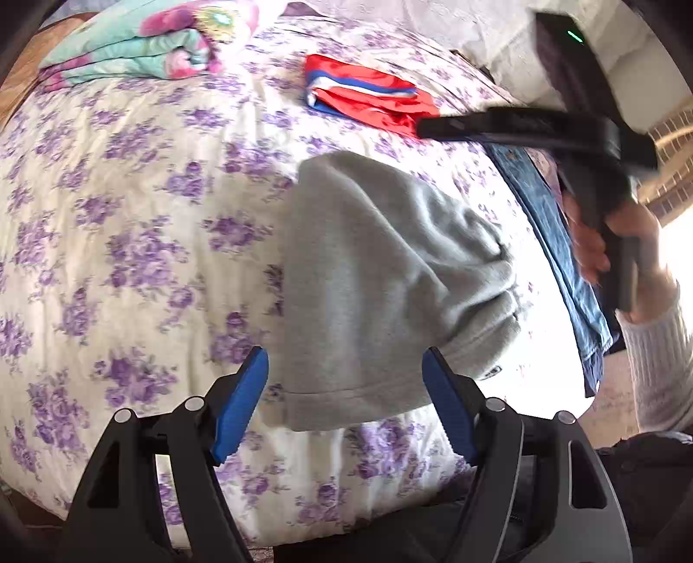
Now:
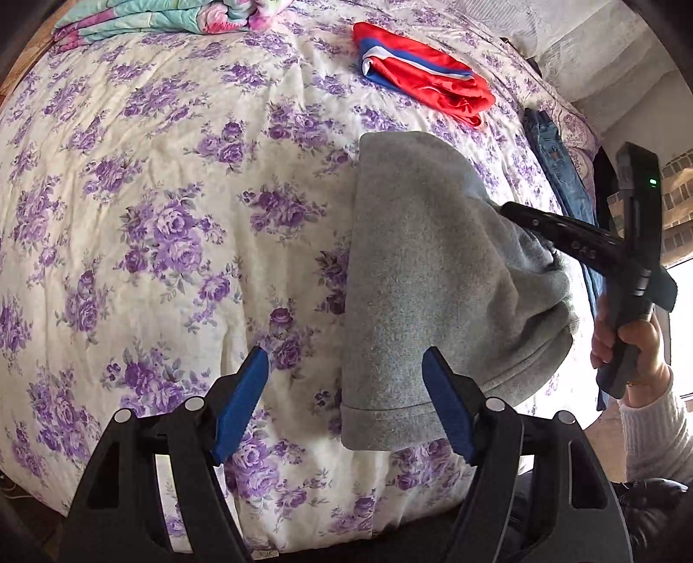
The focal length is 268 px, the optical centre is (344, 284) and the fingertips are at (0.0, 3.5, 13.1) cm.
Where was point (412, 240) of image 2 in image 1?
[332, 248]
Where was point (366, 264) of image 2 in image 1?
[294, 272]
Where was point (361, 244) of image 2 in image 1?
[291, 256]
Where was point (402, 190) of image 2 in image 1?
[323, 207]
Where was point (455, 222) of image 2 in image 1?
[369, 229]
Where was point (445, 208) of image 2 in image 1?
[359, 217]
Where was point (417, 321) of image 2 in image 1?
[339, 316]
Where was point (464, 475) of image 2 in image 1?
[431, 466]
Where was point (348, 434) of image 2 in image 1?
[291, 416]
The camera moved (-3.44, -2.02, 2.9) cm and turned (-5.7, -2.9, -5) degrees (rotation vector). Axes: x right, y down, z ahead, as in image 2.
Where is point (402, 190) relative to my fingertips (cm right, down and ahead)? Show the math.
Same point in image 1: (323, 207)
Lens distortion: too large to triangulate
Estimated depth ≈ 17.1 cm
Right of the camera ≈ 3.9 cm
Down from the camera ≈ -6.4 cm
From the fingertips = (right, down, depth) − fingertips = (3.9, -6.4, 17.1) − (0.0, 3.5, 13.1) = (3.9, -9.9, 4.0) cm
Between the fingers? no
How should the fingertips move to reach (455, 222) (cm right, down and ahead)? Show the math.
Same point in image 1: (369, 229)
Lens distortion: too large to triangulate
Estimated depth ≈ 16.5 cm
Right of the camera ≈ 7.4 cm
Down from the camera ≈ -4.1 cm
From the fingertips = (right, down, depth) − fingertips = (7.4, -4.1, 16.5) − (0.0, 3.5, 13.1) = (7.4, -7.6, 3.4) cm
Between the fingers? no
